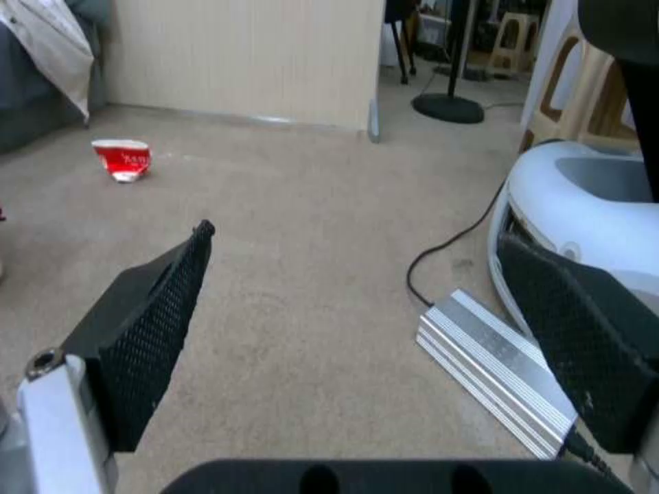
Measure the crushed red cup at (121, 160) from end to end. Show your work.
Real size ≈ 13.2 cm
Edges: (101, 160), (150, 160)
Size in pixels = 150 - 101 = 49 px
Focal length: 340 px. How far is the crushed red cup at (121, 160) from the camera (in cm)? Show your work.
Distance from the camera = focal length * real size / size in pixels = 340 * 13.2 / 49 = 91.6 cm
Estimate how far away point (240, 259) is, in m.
0.724
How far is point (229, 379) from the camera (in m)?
0.497
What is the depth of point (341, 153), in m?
1.249
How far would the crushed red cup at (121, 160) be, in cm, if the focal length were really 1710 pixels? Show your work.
Distance from the camera = focal length * real size / size in pixels = 1710 * 13.2 / 49 = 460.7 cm
